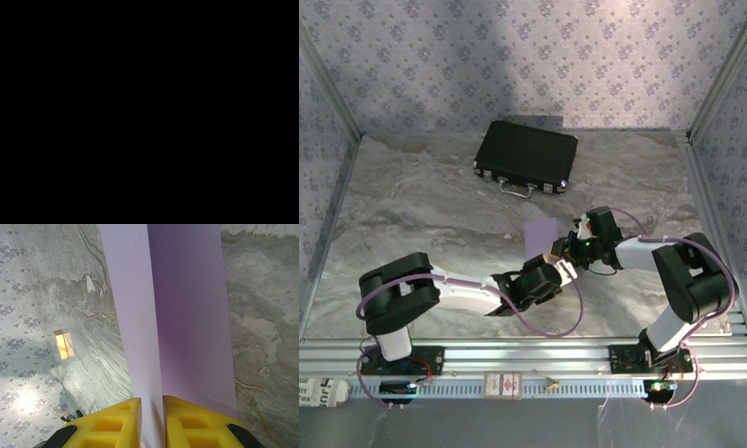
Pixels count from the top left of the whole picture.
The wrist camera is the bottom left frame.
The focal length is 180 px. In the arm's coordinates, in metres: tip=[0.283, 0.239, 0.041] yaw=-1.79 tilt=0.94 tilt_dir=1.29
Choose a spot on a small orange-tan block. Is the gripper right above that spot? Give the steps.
Small orange-tan block: pixel (63, 344)
Where the gripper would land: (177, 391)
Gap right in the image: about -0.346 m
Gap up in the image: about -0.096 m (measured in the arm's xy plane; from this camera angle, the point appears above the landing spot)
Image right, in the arm's axes = (cos(yaw), sin(yaw)) = (cos(-1.79), sin(-1.79)) = (-0.217, -0.976)
Image up, in the arm's axes = (-sin(yaw), cos(yaw)) = (0.976, -0.217)
Move = gap right * image right + gap up * image up = -0.346 * (-0.217, -0.976) + (-0.096) * (0.976, -0.217) = (-0.019, 0.359) m
Target = tip + move = (0.283, 0.239) + (-0.019, 0.359) = (0.264, 0.598) m
Length of the move = sqrt((-0.019)^2 + 0.359^2) = 0.360 m
Lined up (within 0.02 m)? 0.360 >= 0.02, so no
